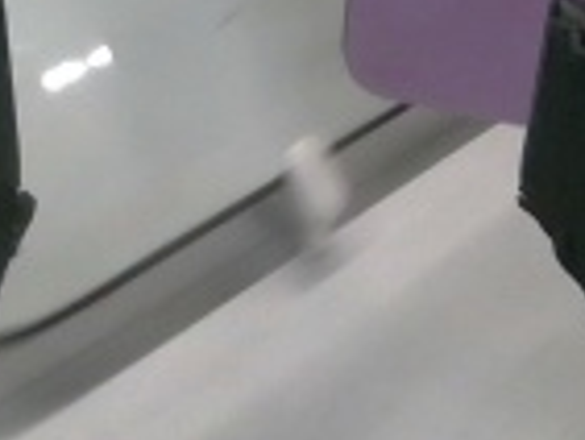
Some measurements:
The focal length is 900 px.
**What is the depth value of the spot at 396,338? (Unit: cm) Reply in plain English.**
The camera sees the spot at 396,338 at a depth of 24.4 cm.

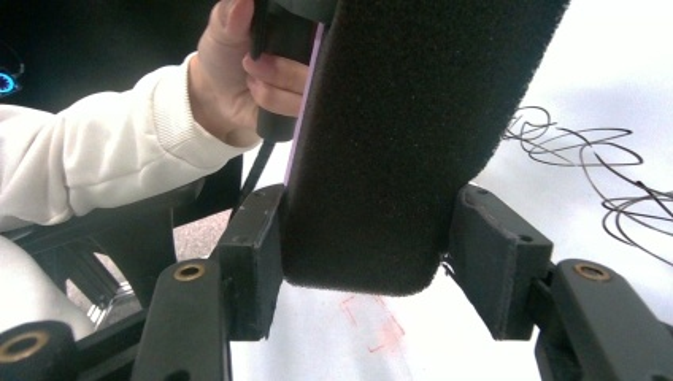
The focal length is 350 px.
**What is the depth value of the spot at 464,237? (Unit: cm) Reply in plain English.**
The camera sees the spot at 464,237 at a depth of 8.8 cm.

